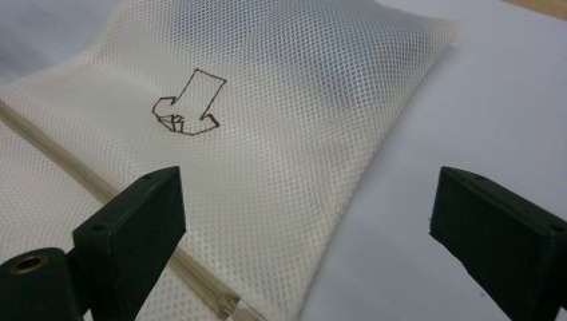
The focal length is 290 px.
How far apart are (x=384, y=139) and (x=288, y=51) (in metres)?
0.105

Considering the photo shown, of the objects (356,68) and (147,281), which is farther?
(356,68)

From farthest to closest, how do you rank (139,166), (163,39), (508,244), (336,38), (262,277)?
(163,39) > (336,38) > (139,166) > (262,277) > (508,244)

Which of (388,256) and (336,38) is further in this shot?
(336,38)

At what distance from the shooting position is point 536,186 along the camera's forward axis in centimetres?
19.6

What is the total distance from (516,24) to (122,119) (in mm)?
384

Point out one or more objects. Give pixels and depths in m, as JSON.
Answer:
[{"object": "bag", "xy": [281, 86], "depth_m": 0.232}]

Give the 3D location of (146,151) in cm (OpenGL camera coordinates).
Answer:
(-10.0, 0.6, -21.2)

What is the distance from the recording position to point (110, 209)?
6.9 cm

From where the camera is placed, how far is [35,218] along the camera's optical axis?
0.611ft

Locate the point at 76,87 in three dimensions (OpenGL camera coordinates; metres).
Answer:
(-0.180, 0.063, -0.251)

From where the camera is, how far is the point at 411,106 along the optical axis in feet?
0.774

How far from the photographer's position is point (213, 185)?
0.198 meters

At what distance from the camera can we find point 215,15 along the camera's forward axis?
0.865 feet

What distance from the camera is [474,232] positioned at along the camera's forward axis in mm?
80

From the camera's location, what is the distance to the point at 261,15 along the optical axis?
0.255 m

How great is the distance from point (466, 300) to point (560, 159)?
0.133m

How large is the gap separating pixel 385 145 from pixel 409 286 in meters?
0.098
